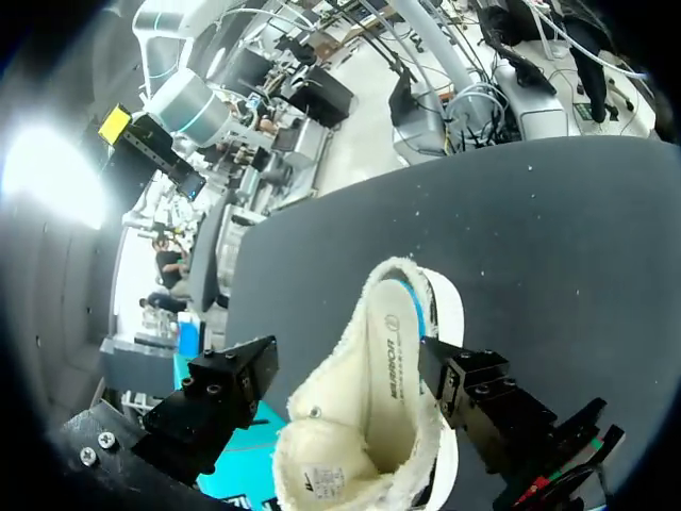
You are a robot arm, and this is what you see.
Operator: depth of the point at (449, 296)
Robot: Roughly 6.0 inches from the viewpoint.
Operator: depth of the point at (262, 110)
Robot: Roughly 68.7 inches from the viewpoint.
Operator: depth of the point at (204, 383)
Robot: Roughly 2.3 inches from the viewpoint.
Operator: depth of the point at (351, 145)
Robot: Roughly 64.1 inches from the viewpoint.
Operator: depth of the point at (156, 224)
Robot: Roughly 39.4 inches from the viewpoint.
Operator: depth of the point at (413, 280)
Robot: Roughly 6.0 inches from the viewpoint.
